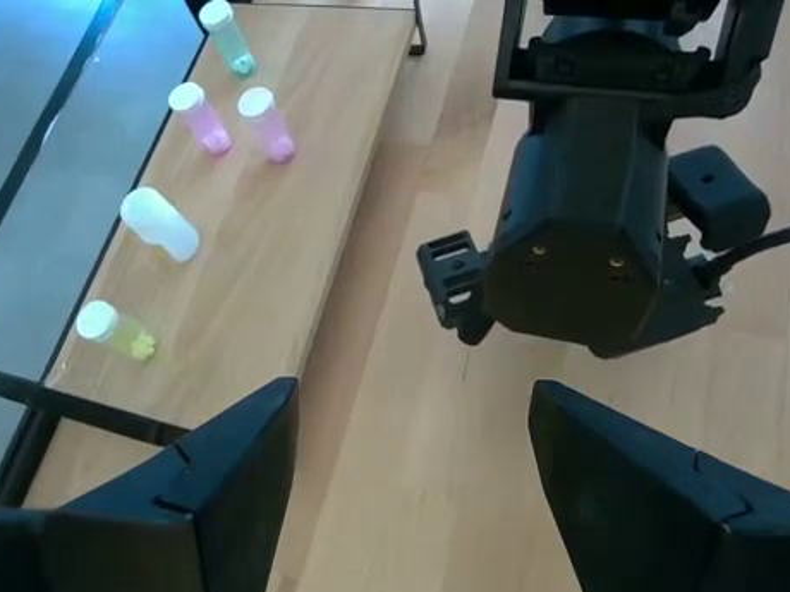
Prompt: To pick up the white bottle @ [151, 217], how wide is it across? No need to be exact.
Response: 3 cm

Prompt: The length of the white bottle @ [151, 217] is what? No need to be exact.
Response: 7 cm

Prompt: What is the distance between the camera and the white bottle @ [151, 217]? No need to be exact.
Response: 39 cm

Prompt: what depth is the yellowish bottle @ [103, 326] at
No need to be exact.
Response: 36 cm

